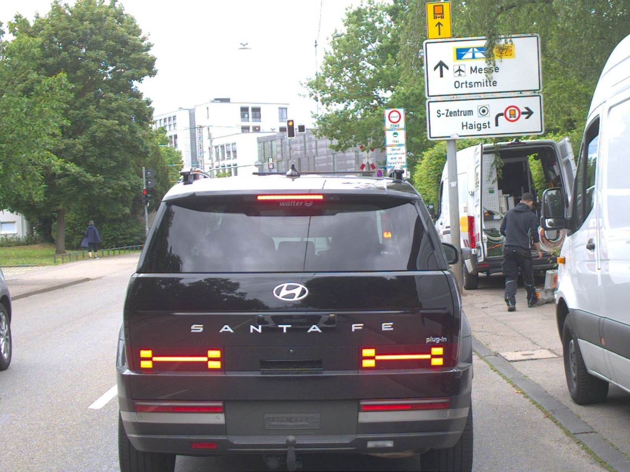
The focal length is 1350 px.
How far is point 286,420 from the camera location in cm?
648

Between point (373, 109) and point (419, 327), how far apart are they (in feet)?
185

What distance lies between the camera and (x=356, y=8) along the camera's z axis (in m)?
63.2

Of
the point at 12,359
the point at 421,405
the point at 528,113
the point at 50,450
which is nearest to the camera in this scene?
the point at 421,405

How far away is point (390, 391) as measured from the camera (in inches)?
254

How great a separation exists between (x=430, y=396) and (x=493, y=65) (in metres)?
17.3

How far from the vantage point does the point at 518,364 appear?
13.3 meters

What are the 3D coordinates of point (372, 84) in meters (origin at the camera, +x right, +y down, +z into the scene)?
(2.71, -7.16, 63.96)

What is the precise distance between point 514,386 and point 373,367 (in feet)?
18.3

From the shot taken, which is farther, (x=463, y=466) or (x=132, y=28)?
(x=132, y=28)

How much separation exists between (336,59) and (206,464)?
5626 centimetres

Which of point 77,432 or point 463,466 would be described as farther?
point 77,432

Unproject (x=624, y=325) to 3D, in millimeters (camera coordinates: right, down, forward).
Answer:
(1952, 560, 8491)

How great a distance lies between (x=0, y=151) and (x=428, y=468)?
1200 inches

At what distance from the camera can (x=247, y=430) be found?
6.47m

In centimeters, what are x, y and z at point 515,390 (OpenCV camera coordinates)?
(172, 132, 1158)

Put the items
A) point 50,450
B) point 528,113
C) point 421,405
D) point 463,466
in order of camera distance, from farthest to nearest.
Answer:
point 528,113
point 50,450
point 463,466
point 421,405

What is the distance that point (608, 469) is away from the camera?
7.96 metres

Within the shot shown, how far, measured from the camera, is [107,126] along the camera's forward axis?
58.4 meters

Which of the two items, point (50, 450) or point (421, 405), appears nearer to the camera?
point (421, 405)

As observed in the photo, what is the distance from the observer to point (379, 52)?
6535cm

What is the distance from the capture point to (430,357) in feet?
21.2

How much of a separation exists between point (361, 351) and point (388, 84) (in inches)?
2274
